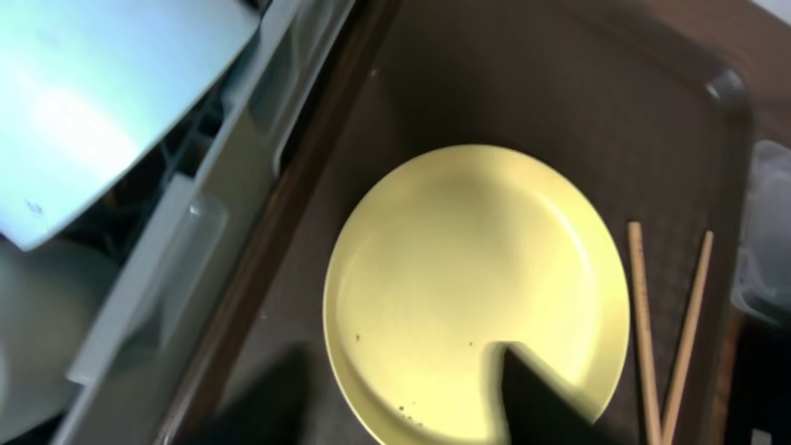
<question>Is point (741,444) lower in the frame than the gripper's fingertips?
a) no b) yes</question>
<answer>b</answer>
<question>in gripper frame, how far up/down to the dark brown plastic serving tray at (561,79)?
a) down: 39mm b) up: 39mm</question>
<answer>b</answer>
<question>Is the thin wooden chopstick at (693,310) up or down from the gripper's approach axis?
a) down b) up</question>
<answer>a</answer>
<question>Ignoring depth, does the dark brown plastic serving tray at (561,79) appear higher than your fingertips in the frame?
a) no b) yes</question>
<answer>b</answer>
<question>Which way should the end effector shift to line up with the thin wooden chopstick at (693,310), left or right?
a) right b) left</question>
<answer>a</answer>
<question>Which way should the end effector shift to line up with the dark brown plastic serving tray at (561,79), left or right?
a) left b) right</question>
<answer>b</answer>
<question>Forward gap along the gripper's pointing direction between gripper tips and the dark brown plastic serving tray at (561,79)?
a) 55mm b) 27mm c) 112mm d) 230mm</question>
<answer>d</answer>
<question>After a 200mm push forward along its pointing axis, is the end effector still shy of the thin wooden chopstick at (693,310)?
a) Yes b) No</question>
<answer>b</answer>
